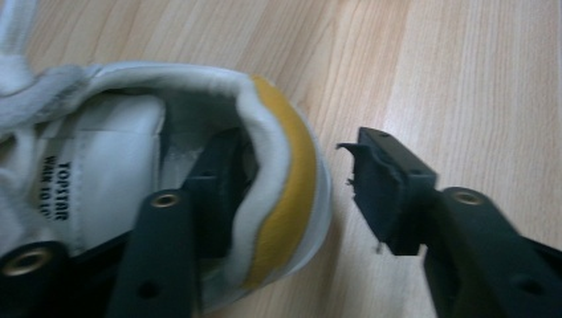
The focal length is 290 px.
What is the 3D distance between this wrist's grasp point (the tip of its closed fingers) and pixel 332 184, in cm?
3.1

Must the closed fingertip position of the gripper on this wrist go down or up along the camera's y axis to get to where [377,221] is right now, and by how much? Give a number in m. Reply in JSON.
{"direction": "down", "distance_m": 0.023}

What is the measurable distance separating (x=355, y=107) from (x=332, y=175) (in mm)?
37

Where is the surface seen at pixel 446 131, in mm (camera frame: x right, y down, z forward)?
(79, -13, 137)

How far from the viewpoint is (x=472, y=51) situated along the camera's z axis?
15.1cm

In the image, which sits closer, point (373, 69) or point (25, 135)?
point (25, 135)

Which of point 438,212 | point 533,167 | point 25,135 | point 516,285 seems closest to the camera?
point 516,285

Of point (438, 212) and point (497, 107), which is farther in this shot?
point (497, 107)

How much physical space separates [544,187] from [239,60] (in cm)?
15.6

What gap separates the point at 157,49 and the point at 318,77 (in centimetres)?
8.5

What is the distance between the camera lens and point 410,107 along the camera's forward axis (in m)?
0.14

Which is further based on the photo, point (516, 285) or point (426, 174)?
point (426, 174)

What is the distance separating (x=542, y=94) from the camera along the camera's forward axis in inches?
5.64

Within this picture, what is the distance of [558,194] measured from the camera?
5.06 inches

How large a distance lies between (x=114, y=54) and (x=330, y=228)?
0.455 feet

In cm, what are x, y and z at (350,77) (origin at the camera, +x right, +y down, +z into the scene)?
(3.5, -4.1, 14.6)

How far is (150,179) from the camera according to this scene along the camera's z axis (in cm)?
9.7

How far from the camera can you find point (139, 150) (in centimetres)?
9.8

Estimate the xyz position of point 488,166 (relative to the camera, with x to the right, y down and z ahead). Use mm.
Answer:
(96, 3, 132)

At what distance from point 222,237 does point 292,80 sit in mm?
93

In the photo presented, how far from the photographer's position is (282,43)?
151mm

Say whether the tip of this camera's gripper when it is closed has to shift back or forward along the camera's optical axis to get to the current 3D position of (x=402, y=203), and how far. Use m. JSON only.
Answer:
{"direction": "back", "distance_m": 0.033}

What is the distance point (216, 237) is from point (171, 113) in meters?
0.06

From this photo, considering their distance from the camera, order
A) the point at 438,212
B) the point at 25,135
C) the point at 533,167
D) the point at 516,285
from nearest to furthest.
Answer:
the point at 516,285 → the point at 438,212 → the point at 25,135 → the point at 533,167

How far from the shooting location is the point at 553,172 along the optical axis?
0.13 metres

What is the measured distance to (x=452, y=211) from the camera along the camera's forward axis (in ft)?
0.22

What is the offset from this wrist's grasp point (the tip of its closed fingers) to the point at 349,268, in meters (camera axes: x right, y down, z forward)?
(0.024, 0.050, 0.011)
